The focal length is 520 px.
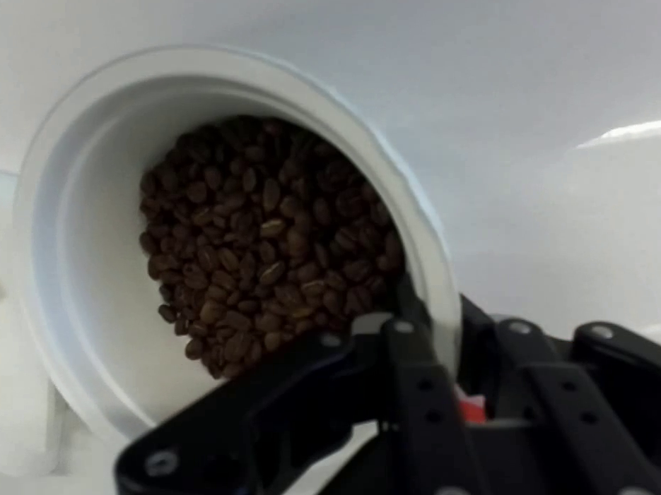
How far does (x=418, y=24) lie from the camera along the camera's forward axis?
0.178 m

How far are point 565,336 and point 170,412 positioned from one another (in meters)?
0.150

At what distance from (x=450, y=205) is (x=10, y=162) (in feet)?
0.644

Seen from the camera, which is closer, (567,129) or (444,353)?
(444,353)

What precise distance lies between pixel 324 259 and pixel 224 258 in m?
0.038

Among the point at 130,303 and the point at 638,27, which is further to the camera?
the point at 130,303

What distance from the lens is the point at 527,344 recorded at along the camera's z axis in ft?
0.390

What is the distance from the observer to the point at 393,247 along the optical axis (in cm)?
16.1

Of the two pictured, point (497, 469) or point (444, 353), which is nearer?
point (497, 469)

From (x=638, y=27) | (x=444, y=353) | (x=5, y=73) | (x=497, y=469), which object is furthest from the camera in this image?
(x=5, y=73)

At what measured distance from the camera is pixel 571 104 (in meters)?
0.172

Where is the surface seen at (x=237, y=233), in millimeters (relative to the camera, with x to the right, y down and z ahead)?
(-33, -5, 180)

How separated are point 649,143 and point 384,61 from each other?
0.091 metres

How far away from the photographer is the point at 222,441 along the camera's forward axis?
8.9cm

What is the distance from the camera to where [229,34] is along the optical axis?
0.195 metres

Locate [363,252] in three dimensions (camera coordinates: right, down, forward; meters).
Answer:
(0.010, 0.002, 0.168)

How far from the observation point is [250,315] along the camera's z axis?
0.191 meters

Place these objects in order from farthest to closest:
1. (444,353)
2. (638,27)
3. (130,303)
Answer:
(130,303), (638,27), (444,353)

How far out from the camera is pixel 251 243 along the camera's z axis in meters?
0.181

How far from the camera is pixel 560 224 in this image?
182 millimetres

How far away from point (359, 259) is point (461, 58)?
0.077 meters

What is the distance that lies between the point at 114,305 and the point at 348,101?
0.386 feet

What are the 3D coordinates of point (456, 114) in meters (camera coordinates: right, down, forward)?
(0.044, -0.047, 0.182)
